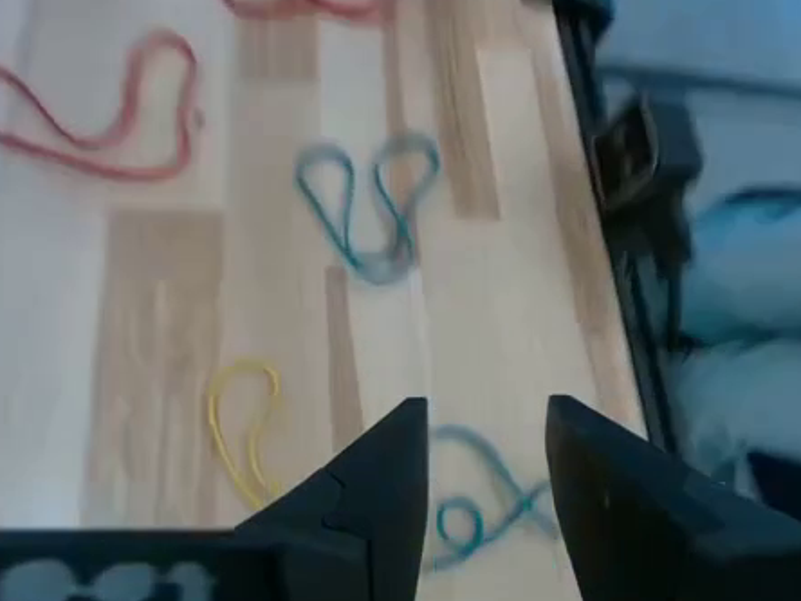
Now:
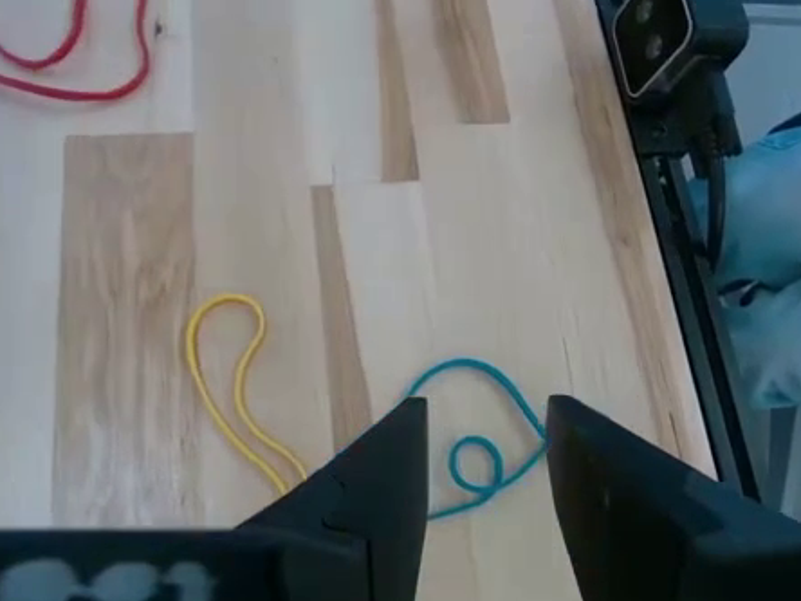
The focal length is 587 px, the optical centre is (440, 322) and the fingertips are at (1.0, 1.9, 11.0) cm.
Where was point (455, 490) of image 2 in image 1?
[442, 544]
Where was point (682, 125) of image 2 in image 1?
[648, 234]
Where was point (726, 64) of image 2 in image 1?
[685, 188]
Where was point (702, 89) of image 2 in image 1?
[666, 208]
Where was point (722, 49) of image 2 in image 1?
[683, 178]
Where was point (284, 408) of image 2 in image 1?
[291, 465]
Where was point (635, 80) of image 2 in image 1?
[610, 192]
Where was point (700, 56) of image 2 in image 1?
[665, 182]
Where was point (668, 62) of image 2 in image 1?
[638, 183]
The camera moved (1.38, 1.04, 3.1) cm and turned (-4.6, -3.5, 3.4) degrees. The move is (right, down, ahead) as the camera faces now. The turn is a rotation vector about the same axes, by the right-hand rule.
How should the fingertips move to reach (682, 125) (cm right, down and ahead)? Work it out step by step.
In image 1: (648, 234)
Lens distortion: small
With the camera's turn undone = (648, 234) rotated by (4.6, 3.5, -3.4) degrees = (686, 169)
Shift in y = 169 − 125 = 44 px
Pixels from centre = 169 − 322 = -153 px
Depth = (focal length × move down − pixels from centre × move ahead) / shift = (587 × 1.04 − (-153) × 3.1) / 44 = (610.48 − (-474.3)) / 44 = 1084.78 / 44 = 24.7 cm
Right of the camera = (x − centre x) × depth / focal length = (682 − 440) × 24.7 / 587 = 10.2 cm
Down from the camera = (y − centre y) × depth / focal length = (125 − 322) × 24.7 / 587 = -8.3 cm
From the fingertips = (right, down, depth) − fingertips = (10.2, -8.3, 24.7) − (1.0, 1.9, 11.0) = (9.2, -10.2, 13.7) cm
Would the fingertips close on that exact spot? no
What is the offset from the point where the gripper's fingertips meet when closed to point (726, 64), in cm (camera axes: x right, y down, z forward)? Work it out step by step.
In image 1: (685, 188)
Lens distortion: small
With the camera's turn undone = (685, 188) rotated by (4.6, 3.5, -3.4) degrees = (724, 117)
Shift in y = 117 − 64 = 53 px
Pixels from centre = 117 − 322 = -205 px
Depth = (focal length × move down − pixels from centre × move ahead) / shift = (587 × 1.04 − (-205) × 3.1) / 53 = (610.48 − (-635.5)) / 53 = 1245.98 / 53 = 23.5 cm
Right of the camera ≈ 11.6 cm
Down from the camera ≈ -10.5 cm
From the fingertips = (right, down, depth) − fingertips = (11.6, -10.5, 23.5) − (1.0, 1.9, 11.0) = (10.6, -12.4, 12.5) cm
Would the fingertips close on that exact spot? no
